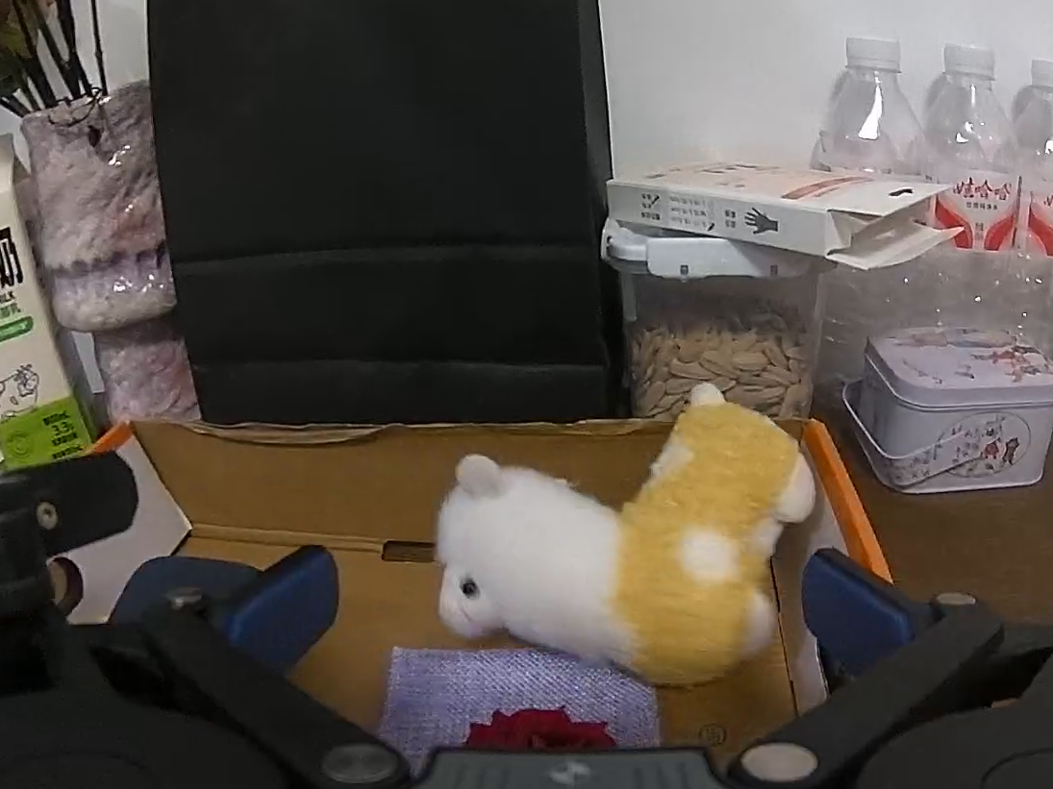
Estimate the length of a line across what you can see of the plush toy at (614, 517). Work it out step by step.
True size ≈ 11.7 cm
Edge pixels: (457, 478), (771, 556)
Apparent size = √((771 − 457)² + (556 − 478)²) = 324 px
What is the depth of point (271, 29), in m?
0.309
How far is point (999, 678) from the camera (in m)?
0.075
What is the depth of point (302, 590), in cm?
11.2
